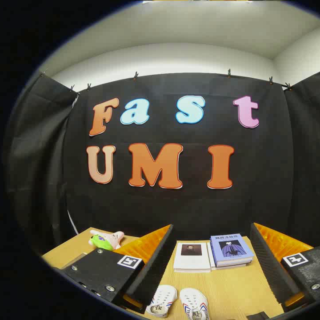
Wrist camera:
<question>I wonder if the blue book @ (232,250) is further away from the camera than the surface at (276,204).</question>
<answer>No</answer>
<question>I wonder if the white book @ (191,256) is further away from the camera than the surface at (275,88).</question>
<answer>No</answer>
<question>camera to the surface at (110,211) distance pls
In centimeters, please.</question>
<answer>Around 97.0 cm.</answer>
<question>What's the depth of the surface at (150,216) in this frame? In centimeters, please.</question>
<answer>I'd say 88.4 cm.</answer>
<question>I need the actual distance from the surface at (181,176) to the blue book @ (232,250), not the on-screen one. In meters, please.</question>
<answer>Straight line: 0.547 m.</answer>
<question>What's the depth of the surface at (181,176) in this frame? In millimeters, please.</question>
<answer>Estimated at 861 mm.</answer>
